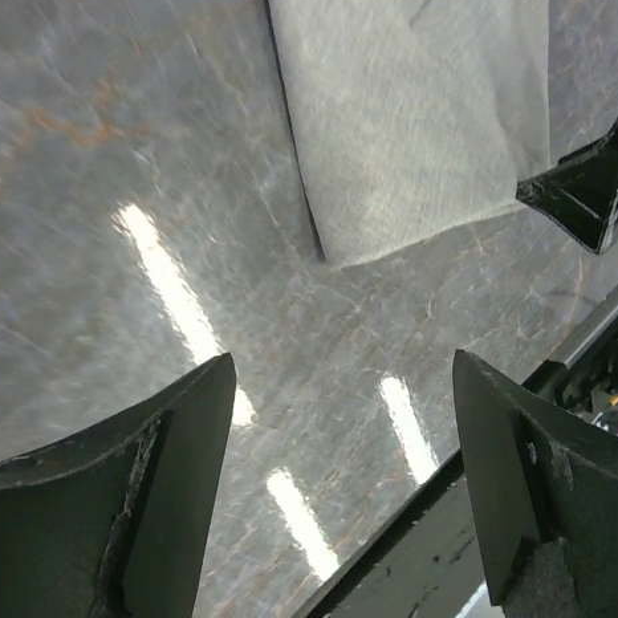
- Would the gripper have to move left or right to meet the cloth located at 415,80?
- right
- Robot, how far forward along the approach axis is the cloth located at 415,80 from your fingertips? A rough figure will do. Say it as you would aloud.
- nine inches
